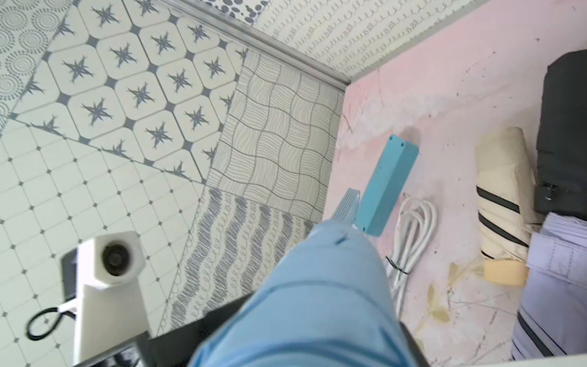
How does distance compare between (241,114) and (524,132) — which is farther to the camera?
(241,114)

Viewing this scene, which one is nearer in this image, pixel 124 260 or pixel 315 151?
pixel 124 260

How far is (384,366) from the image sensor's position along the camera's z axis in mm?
72

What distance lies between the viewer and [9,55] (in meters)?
0.645

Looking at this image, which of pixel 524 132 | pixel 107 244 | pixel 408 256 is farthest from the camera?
pixel 408 256

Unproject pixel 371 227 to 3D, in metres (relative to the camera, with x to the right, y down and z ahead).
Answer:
(0.130, 0.064, 0.607)

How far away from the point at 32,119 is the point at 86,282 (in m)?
0.535

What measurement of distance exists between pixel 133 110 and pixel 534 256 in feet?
2.254

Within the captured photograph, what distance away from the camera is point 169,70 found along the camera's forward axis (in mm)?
761

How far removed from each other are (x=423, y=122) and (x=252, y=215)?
40.0 centimetres

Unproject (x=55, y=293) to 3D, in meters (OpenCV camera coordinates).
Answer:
(-0.380, 0.160, 0.645)

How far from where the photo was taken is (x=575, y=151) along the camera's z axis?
32.4 cm

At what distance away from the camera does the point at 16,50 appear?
0.649 meters

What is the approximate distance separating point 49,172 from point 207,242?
0.294m

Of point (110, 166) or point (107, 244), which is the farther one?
point (110, 166)

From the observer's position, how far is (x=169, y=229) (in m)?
0.730

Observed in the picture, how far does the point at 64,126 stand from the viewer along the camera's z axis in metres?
0.670

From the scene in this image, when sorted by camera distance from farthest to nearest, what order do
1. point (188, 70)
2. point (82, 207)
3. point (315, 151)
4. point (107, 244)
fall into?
point (315, 151) → point (188, 70) → point (82, 207) → point (107, 244)

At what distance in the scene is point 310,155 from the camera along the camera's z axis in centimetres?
88.3

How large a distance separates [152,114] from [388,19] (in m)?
0.498

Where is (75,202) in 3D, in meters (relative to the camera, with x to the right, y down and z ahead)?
(-0.372, 0.025, 0.668)

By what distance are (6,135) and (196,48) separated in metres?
0.365

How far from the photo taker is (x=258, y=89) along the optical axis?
0.842 m
